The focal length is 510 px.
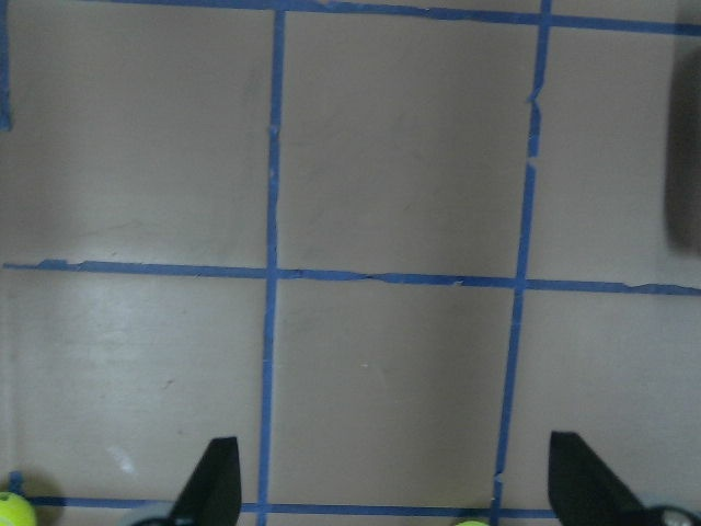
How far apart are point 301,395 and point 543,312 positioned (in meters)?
0.25

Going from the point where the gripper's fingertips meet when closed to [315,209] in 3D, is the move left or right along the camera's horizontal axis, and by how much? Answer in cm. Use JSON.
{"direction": "left", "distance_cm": 4.9}

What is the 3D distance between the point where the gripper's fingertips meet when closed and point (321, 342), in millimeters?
333

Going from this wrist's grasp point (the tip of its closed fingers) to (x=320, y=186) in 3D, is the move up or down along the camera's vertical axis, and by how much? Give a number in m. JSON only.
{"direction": "up", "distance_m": 0.127}

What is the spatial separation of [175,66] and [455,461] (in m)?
0.46

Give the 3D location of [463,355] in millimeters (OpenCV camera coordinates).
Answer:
(104, 94, 495)

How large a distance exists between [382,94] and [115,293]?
31.0 centimetres

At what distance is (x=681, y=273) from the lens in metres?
0.49

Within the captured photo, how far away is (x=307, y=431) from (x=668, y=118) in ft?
1.49

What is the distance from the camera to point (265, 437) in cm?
50.1

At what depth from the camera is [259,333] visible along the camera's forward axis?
0.49 metres

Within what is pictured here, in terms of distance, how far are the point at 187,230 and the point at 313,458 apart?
0.26m

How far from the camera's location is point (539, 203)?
477mm

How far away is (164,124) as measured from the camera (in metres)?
0.46

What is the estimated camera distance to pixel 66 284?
47.4 centimetres

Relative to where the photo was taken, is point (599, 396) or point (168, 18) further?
point (599, 396)

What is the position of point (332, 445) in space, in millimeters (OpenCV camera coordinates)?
(-25, 185, 504)

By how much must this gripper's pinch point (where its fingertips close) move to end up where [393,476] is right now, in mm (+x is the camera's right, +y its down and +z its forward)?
(26, 159, 351)

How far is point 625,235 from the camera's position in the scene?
19.04 inches

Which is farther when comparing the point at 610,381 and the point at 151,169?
the point at 610,381

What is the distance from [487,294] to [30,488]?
49.3 cm

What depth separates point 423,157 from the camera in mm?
468

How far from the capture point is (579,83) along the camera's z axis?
46.3cm

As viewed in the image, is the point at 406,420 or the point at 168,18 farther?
the point at 406,420

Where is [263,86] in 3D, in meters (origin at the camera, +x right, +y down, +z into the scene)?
(-0.084, -0.156, 0.455)
